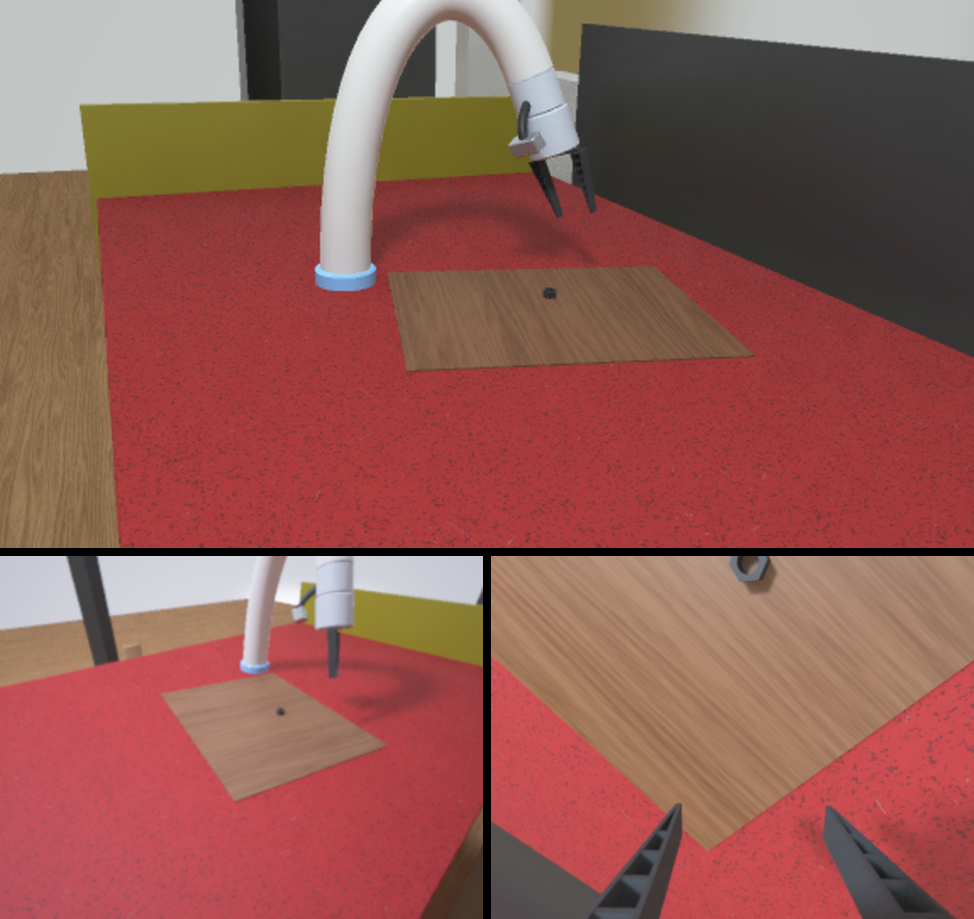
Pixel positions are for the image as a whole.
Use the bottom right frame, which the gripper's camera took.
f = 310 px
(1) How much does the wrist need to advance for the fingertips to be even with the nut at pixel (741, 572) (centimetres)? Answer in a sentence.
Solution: Projected onto the approach axis, the distance from the fingertips to the nut at pixel (741, 572) comes to 7.2cm.
